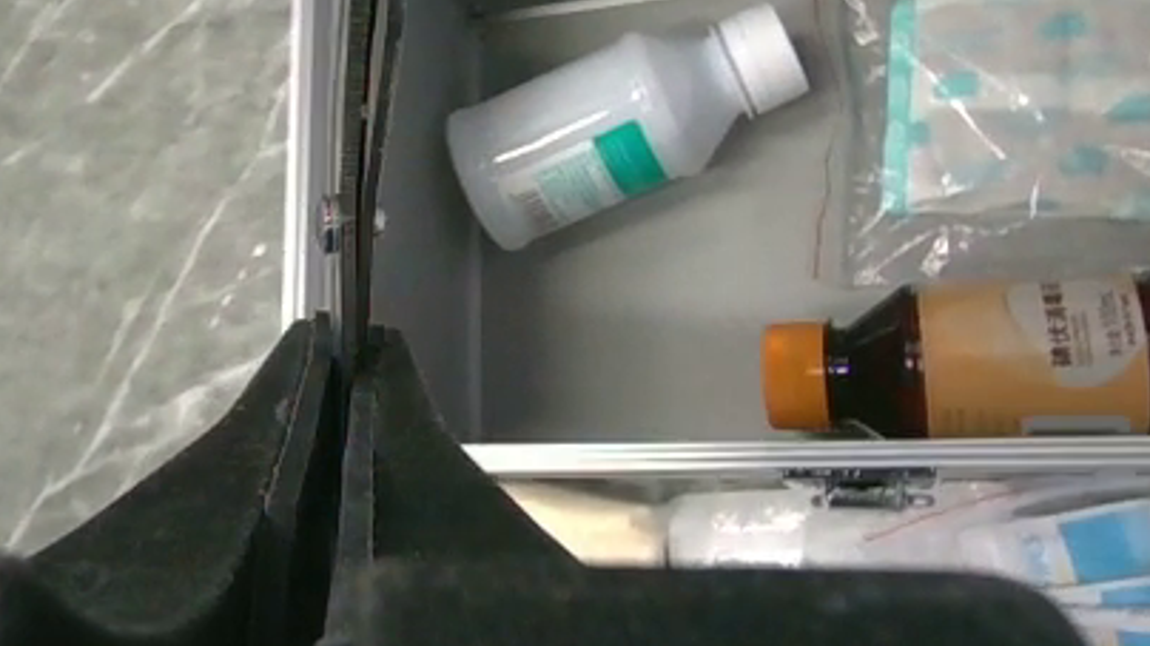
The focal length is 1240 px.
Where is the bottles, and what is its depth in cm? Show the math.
Location: (619, 120)
Opposite edges: (461, 189), (794, 48)
Apparent span = √((794 - 461)² + (189 - 48)²) = 362 px
Real span ≈ 10.2 cm
Depth = focal length × real span / apparent span = 1240 × 10.2 / 362 = 34.9 cm
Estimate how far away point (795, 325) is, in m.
0.33
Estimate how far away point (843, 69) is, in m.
0.36
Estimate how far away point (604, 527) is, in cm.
35.4
